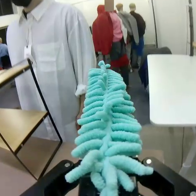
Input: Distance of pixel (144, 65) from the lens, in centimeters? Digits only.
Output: 231.9
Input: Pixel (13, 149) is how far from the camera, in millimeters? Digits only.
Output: 354
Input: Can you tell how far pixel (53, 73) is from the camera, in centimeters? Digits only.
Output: 65.7
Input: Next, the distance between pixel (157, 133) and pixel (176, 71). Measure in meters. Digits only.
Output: 0.822
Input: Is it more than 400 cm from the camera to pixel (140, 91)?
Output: no
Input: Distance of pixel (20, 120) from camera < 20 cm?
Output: no
